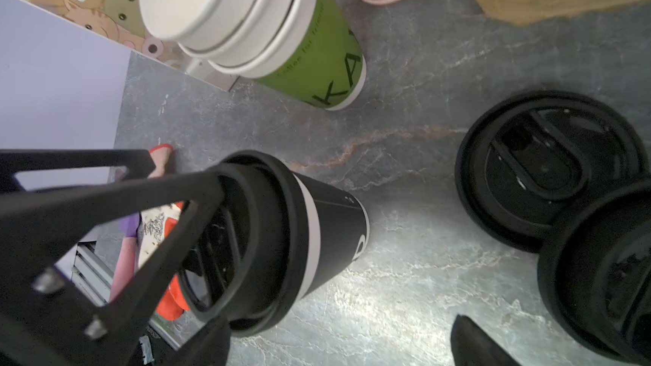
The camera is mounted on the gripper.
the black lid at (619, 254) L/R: Right
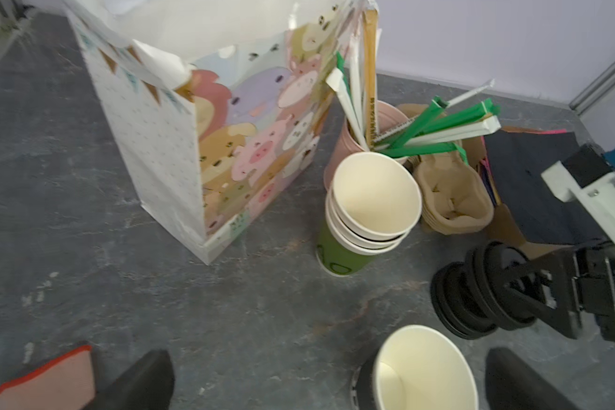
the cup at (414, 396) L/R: Right
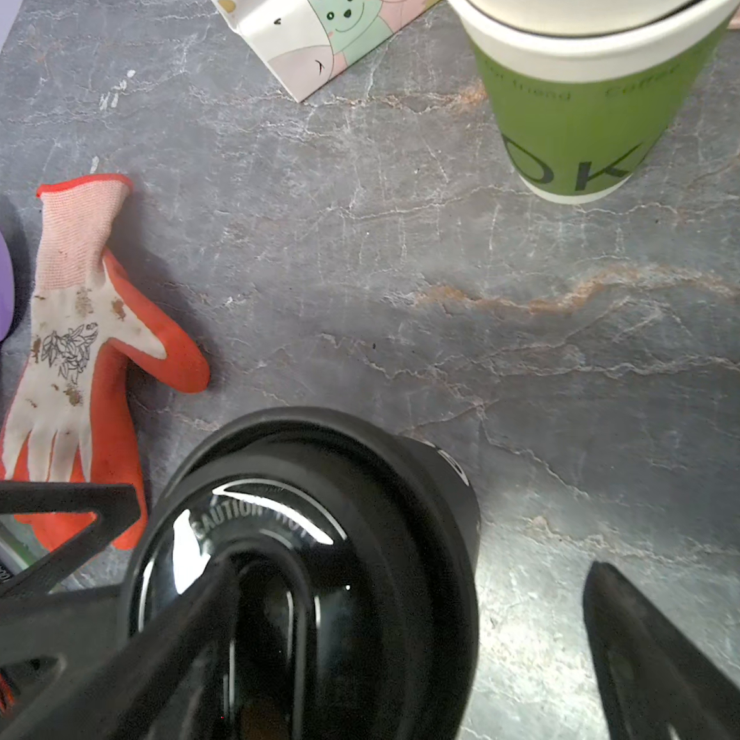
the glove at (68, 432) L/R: Left
